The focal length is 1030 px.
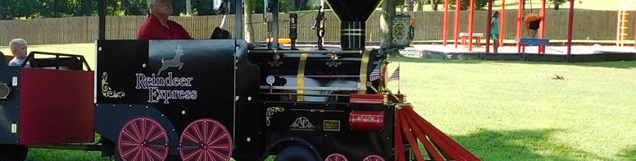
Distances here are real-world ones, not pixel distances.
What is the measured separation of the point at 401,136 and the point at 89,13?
212 feet

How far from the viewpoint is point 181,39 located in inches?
366

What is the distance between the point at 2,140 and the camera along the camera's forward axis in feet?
32.1

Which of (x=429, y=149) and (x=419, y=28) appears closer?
(x=429, y=149)

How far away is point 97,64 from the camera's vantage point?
9.36 metres

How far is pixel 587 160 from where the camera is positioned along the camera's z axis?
12.0 m

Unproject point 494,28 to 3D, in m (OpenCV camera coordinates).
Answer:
(6.31, -1.91, 38.75)

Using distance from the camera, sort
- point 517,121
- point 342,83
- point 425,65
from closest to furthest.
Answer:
point 342,83 → point 517,121 → point 425,65

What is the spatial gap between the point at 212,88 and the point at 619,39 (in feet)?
126

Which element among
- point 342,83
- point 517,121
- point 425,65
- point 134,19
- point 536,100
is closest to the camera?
point 342,83

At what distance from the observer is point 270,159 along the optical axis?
1185cm

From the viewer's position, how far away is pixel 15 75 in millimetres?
9658

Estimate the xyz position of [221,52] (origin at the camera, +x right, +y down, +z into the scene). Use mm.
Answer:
(-849, -249, 9036)

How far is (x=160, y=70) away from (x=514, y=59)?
2183cm

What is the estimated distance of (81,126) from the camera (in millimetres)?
9997

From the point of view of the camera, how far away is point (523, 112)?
53.1 feet

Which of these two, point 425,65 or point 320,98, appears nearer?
point 320,98

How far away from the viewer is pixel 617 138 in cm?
1363

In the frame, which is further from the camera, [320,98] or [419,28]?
[419,28]

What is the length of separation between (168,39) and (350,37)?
5.31ft

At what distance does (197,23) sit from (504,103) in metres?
5.26

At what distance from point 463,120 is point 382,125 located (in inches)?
265

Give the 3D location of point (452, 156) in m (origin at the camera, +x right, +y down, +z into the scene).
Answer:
(1.16, 0.67, 9.41)
